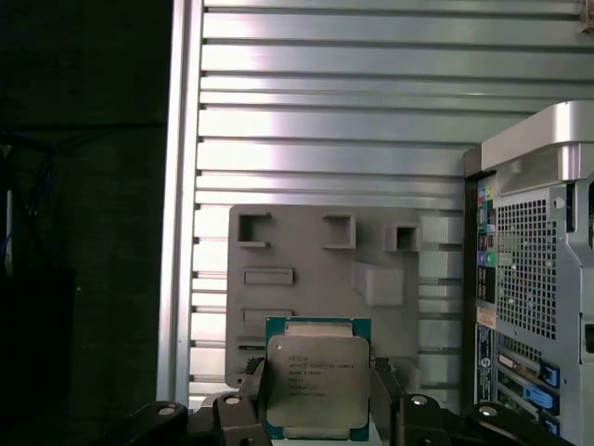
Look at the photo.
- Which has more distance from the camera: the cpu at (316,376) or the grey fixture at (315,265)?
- The grey fixture
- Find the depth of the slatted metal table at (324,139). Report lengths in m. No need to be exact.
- 0.43 metres
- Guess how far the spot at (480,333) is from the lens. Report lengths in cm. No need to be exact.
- 40 centimetres
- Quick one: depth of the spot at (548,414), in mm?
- 284 millimetres
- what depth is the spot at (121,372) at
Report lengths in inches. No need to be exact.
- 49 inches
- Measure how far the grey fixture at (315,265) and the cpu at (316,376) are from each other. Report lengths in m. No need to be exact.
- 0.27 metres
